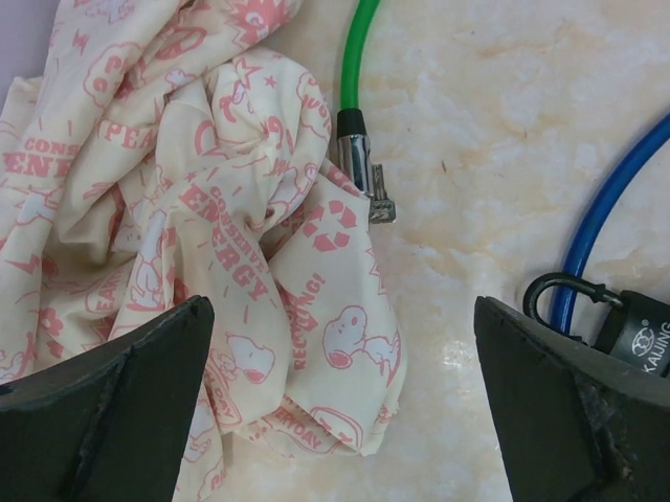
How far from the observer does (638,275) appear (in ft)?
0.912

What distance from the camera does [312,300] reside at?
256 mm

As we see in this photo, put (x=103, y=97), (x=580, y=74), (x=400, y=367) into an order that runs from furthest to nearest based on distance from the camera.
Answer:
(x=580, y=74) → (x=400, y=367) → (x=103, y=97)

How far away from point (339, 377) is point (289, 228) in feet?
0.293

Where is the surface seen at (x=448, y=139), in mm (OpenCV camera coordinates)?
(76, -75, 301)

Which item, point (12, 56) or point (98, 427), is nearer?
point (98, 427)

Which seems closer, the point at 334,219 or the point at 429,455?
the point at 334,219

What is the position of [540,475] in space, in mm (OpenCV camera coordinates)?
(46, 50, 99)

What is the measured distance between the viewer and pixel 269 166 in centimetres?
23.1

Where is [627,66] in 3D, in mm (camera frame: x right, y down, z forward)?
(186, -118, 282)

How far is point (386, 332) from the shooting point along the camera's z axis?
0.839 ft

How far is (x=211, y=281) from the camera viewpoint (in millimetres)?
229

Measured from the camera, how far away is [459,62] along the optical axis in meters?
0.301

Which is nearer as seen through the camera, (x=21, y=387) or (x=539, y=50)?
(x=21, y=387)

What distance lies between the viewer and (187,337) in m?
0.129

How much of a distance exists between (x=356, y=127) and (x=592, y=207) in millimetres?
158

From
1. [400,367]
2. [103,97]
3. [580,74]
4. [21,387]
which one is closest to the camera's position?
[21,387]

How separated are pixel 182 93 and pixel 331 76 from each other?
0.389 feet

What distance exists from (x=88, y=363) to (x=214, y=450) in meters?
0.225

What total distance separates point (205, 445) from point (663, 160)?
0.336m

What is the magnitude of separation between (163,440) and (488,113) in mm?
272

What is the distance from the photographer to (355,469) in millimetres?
307

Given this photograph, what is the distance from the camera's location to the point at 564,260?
28.4cm
